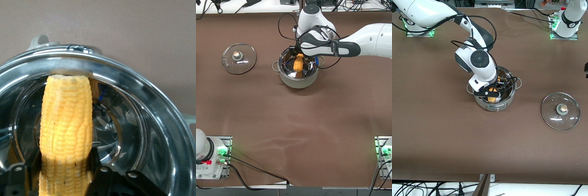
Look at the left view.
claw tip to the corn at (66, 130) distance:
0.043 m.
